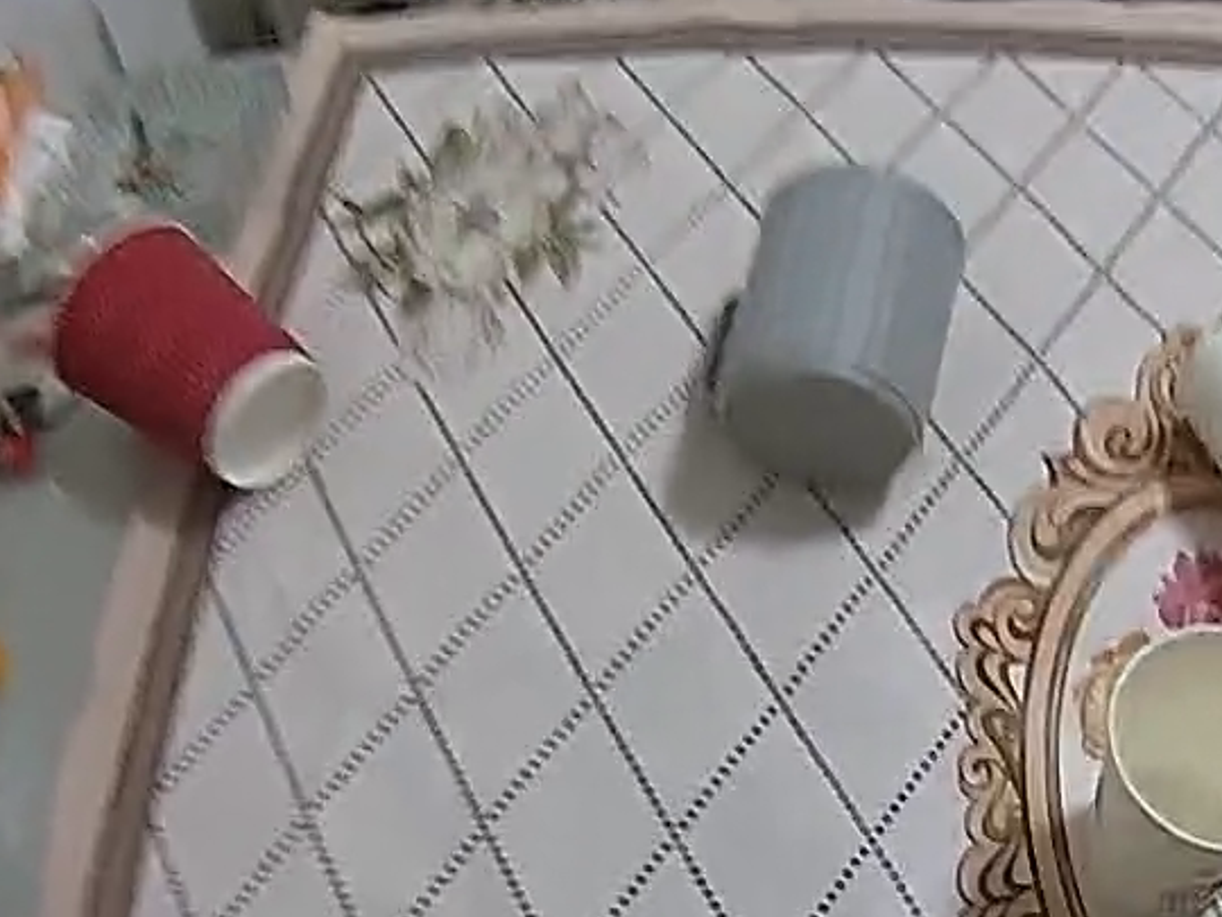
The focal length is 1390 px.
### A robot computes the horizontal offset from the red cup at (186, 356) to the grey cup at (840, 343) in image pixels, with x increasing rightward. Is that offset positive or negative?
Positive.

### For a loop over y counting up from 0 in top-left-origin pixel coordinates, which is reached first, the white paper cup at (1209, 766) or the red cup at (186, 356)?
The red cup.

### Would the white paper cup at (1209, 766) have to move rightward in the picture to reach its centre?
No.

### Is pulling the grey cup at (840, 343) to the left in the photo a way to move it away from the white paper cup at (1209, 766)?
Yes.

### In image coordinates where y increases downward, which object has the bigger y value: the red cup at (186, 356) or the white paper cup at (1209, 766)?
The white paper cup.

